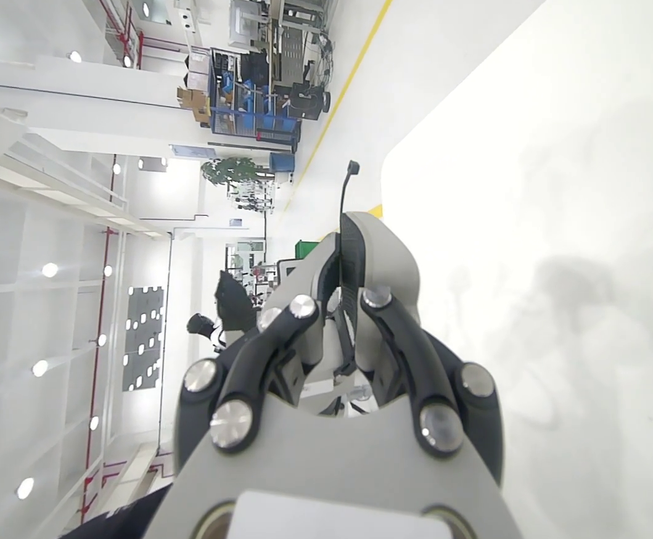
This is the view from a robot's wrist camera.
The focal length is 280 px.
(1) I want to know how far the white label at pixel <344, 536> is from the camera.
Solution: 0.05 m
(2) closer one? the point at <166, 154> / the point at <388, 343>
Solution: the point at <388, 343>
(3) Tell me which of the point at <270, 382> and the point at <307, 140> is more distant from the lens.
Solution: the point at <307, 140>
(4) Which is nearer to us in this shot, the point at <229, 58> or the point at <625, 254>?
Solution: the point at <625, 254>
